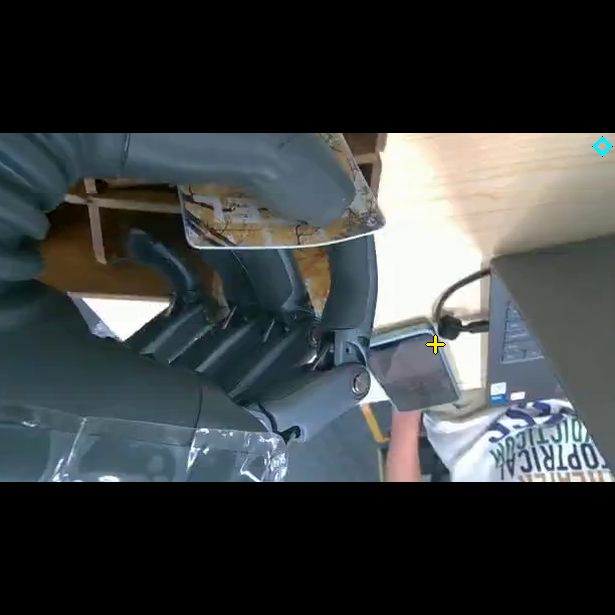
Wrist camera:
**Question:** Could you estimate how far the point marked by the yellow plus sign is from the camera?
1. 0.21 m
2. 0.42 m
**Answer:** 2

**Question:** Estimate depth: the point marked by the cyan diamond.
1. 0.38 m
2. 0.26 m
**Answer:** 2

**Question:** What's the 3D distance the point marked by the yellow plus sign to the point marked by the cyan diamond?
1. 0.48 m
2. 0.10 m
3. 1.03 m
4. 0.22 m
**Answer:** 4

